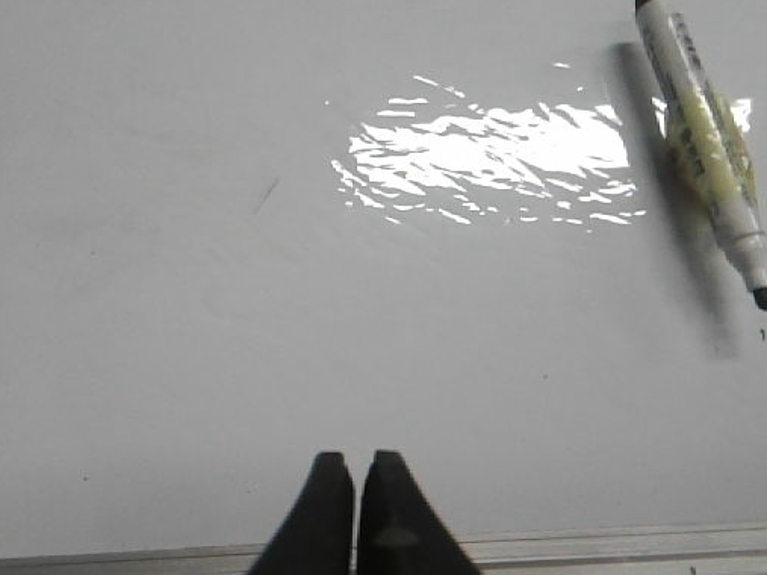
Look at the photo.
(1) On which side, left or right, of the fingers is the white marker?
Solution: right
(2) What advance is still needed to bring the fingertips level with the white marker? In cm, please. Roughly is fine. Don't use digits.
Solution: seventeen centimetres
